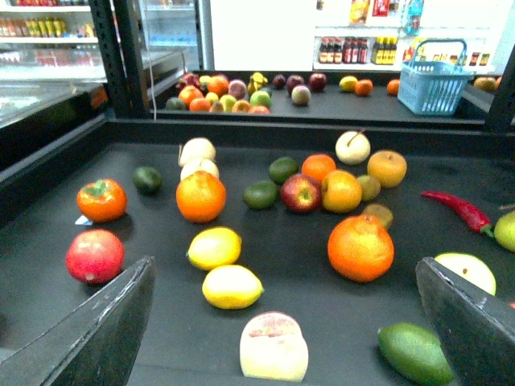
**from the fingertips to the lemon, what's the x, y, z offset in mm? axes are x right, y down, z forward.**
-44, 103, 347

